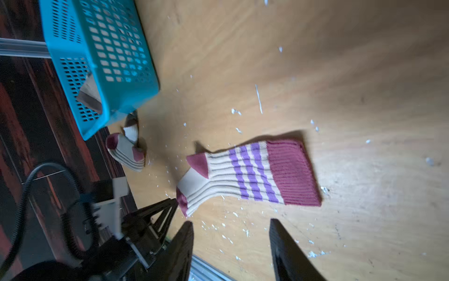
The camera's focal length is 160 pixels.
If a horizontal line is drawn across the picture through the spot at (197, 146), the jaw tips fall below it.
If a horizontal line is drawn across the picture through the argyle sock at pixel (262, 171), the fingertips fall below it.
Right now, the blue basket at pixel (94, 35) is 11.0 in from the gripper tips.
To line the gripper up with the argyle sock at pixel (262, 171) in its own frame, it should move 1.8 in right and 1.4 in down.
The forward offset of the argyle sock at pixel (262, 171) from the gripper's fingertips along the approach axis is 4.0 in.
